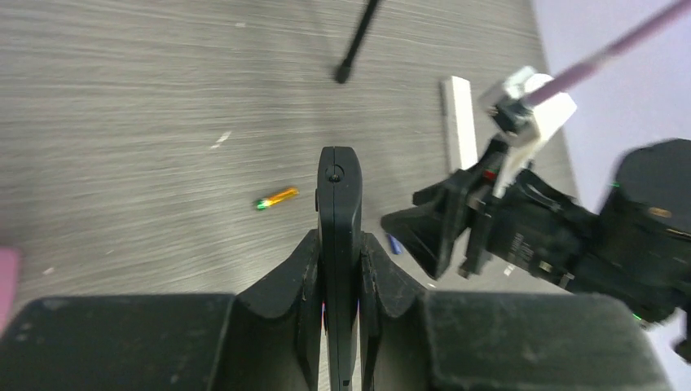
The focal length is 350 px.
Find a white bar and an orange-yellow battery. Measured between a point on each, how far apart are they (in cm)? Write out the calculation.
White bar: pixel (459, 122), depth ≈ 48.2 cm
Orange-yellow battery: pixel (288, 193), depth ≈ 34.2 cm
Offset in the image plane ≈ 23.3 cm
Depth offset = 48.2 − 34.2 = 14.0 cm
Straight-line distance = √(offset in the image plane² + depth offset²) = √(23.3² + 14.0²) = 27.2 cm
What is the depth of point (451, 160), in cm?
48.8
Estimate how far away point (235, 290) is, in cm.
30.8
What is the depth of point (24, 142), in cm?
24.5
